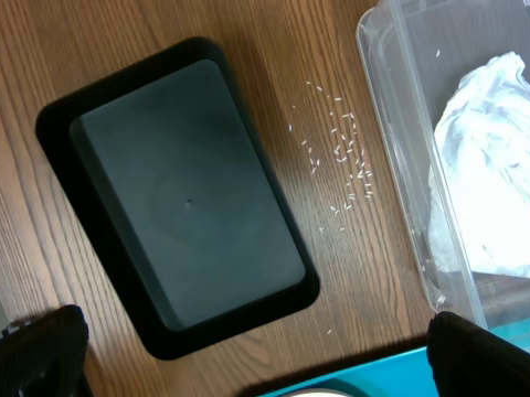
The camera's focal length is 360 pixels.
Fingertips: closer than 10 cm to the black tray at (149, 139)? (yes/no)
no
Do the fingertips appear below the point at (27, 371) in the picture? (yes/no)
no
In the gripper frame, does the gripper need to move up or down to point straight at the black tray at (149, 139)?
down
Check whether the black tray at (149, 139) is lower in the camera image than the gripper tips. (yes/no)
no
